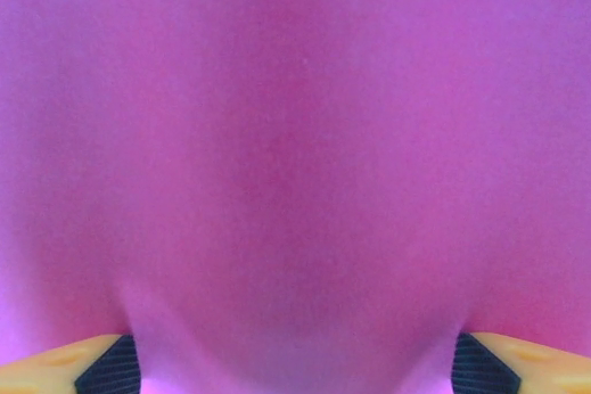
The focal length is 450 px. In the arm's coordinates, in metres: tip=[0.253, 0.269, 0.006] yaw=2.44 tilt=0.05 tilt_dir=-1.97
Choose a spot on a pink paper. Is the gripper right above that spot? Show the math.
Pink paper: at (295, 149)
Going straight down, the gripper lands at: (295, 354)
Error right in the image ≈ 0.000 m
Error up in the image ≈ 0.045 m
Image right, in the arm's axes = (cos(yaw), sin(yaw)) = (cos(2.44), sin(2.44)) = (-0.764, 0.645)
Image up, in the arm's axes = (-sin(yaw), cos(yaw)) = (-0.645, -0.764)
Move = error right × image right + error up × image up = 0.000 × (-0.764, 0.645) + 0.045 × (-0.645, -0.764) = (-0.029, -0.034) m
New position = tip + move = (0.253, 0.269) + (-0.029, -0.034) = (0.224, 0.235) m
Length of the move = √((-0.029)² + (-0.034)²) = 0.045 m
Lined up (within 0.02 m)? 0.045 ≥ 0.02, so no
